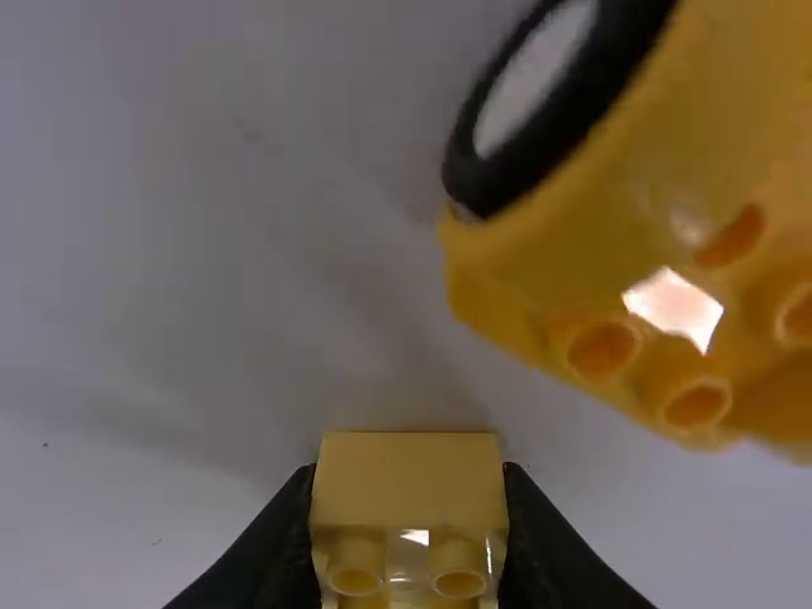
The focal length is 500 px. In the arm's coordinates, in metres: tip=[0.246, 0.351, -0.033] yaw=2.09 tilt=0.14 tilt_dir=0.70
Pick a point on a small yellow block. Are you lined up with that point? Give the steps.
Small yellow block: pixel (406, 490)
Going straight down, the gripper lands at: (411, 492)
Gap right in the image ~ -0.001 m
Gap up in the image ~ 0.013 m
Image right, in the arm's axes = (cos(yaw), sin(yaw)) = (cos(2.09), sin(2.09)) = (-0.496, 0.868)
Image up, in the arm's axes = (-sin(yaw), cos(yaw)) = (-0.868, -0.496)
Move = gap right * image right + gap up * image up = -0.001 * (-0.496, 0.868) + 0.013 * (-0.868, -0.496) = (-0.011, -0.007) m
New position = tip + move = (0.246, 0.351) + (-0.011, -0.007) = (0.235, 0.344) m
Length of the move = sqrt((-0.011)**2 + (-0.007)**2) = 0.013 m
Lined up (within 0.02 m)? 0.013 < 0.02, so yes
